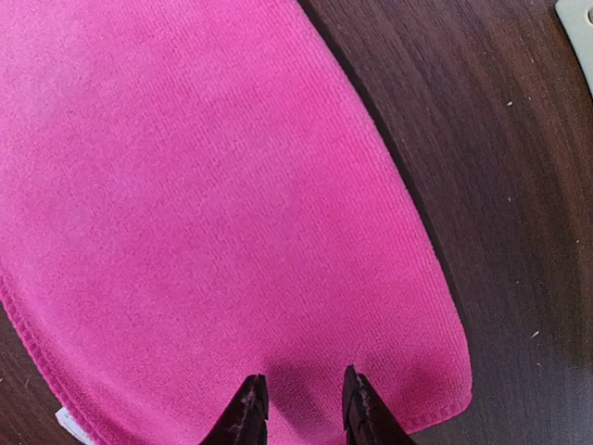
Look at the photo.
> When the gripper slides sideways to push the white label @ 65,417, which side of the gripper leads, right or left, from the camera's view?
Left
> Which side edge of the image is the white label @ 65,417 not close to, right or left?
Right
